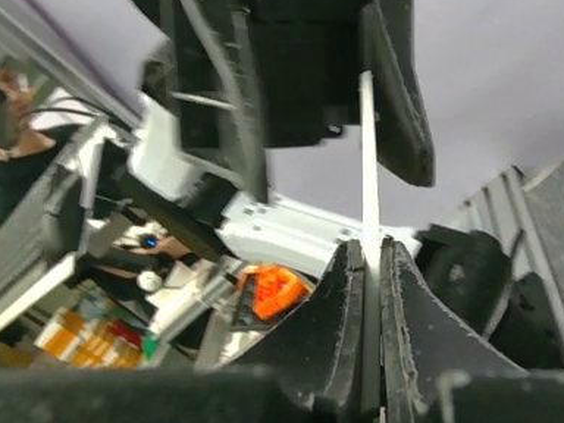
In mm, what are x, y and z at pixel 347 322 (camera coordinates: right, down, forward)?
(10, 16, 95)

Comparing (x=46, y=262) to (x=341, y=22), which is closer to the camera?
(x=341, y=22)

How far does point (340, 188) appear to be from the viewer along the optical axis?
32.28 inches

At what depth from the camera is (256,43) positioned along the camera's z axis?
24.7 centimetres

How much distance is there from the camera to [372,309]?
0.104m

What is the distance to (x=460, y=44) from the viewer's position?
696mm

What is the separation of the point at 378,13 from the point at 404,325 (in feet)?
0.495

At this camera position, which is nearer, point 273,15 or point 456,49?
point 273,15

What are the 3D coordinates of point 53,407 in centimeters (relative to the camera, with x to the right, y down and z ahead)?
(-1.2, 1.0, 3.6)

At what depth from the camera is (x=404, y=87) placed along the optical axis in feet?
0.662

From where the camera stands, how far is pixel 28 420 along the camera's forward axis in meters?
0.036

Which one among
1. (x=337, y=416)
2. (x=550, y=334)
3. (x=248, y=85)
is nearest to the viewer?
(x=337, y=416)

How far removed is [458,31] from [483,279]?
0.347 m

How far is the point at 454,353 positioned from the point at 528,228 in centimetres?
62.8

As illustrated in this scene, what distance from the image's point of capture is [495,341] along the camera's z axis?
48.3cm

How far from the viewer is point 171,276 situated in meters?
1.560

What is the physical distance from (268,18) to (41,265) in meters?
0.621

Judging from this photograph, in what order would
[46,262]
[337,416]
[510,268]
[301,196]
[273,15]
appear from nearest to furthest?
[337,416]
[273,15]
[510,268]
[46,262]
[301,196]

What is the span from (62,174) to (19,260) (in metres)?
0.144

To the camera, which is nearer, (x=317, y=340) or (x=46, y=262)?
(x=317, y=340)

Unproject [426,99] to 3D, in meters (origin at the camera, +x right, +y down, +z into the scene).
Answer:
(0.175, -0.136, 0.743)

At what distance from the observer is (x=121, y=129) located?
798mm

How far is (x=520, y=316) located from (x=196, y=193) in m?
0.307
